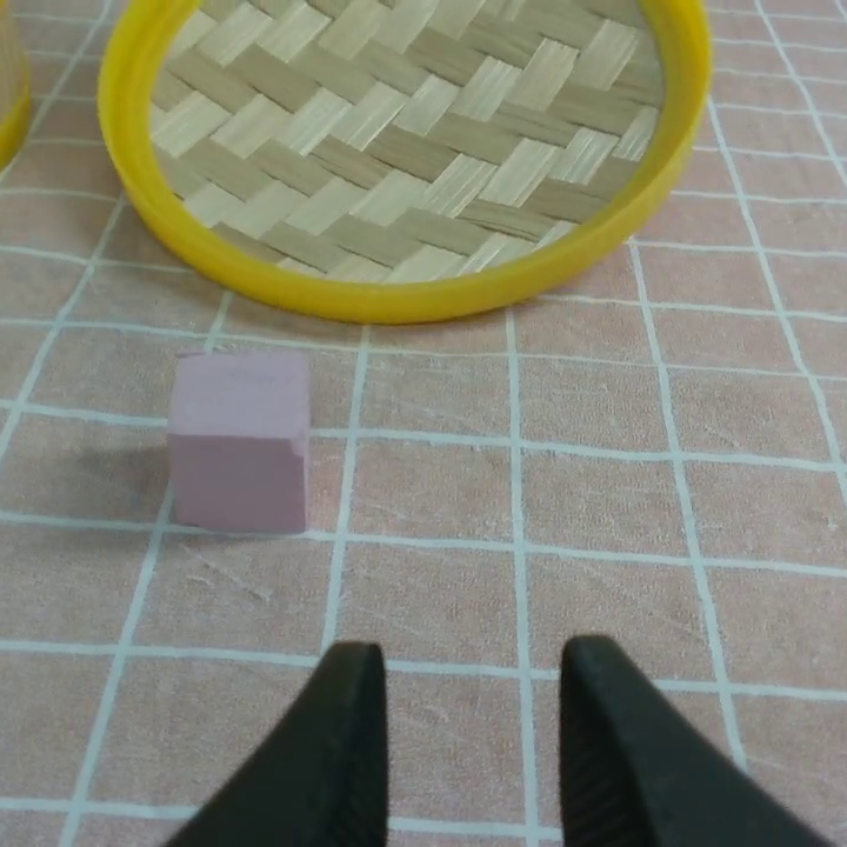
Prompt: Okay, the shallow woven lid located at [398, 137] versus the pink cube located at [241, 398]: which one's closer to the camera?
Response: pink cube

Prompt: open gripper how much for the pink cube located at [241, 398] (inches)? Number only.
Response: 1.3

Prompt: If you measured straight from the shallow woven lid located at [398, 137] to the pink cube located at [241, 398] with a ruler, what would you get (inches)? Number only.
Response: 7.0

